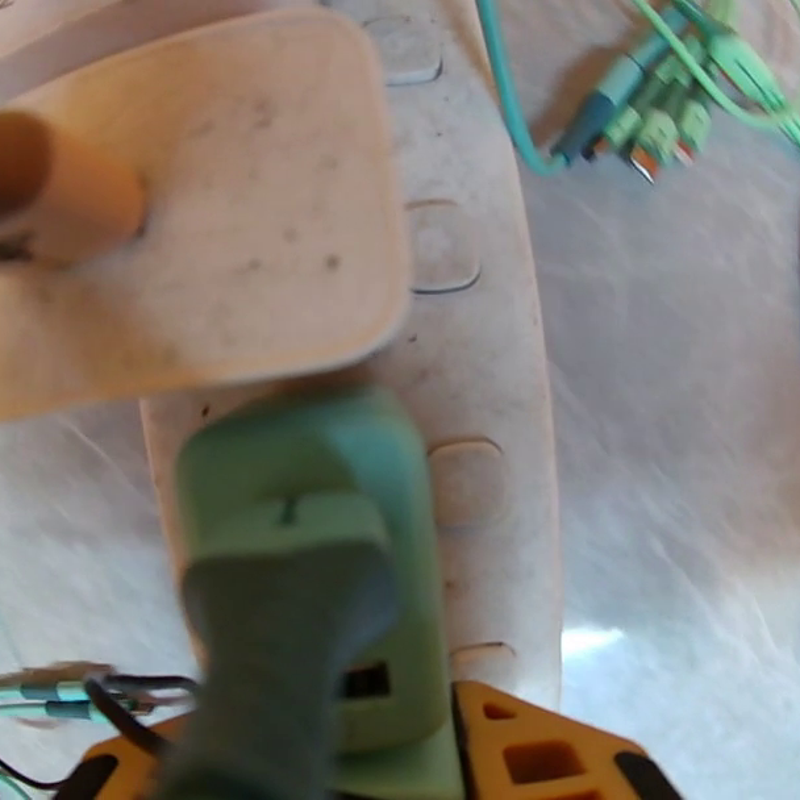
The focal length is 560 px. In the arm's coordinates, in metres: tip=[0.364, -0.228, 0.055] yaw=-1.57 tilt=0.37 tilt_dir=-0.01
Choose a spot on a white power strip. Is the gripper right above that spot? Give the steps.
White power strip: at (4, 45)
Where the gripper would land: (370, 694)
Offset right in the picture ≈ -0.114 m
Offset up in the picture ≈ 0.162 m
Picture right, in the arm's axes = (cos(yaw), sin(yaw)) = (cos(-1.57), sin(-1.57)) = (0.001, -1.000)
Picture up, in the arm's axes = (-sin(yaw), cos(yaw)) = (1.000, 0.001)
Move = offset right × picture right + offset up × picture up = -0.114 × (0.001, -1.000) + 0.162 × (1.000, 0.001) = (0.162, 0.114) m
New position = tip + move = (0.364, -0.228) + (0.162, 0.114) = (0.526, -0.114) m
Length of the move = √(0.162² + 0.114²) = 0.198 m
Lined up (within 0.02 m)? 0.198 ≥ 0.02, so no
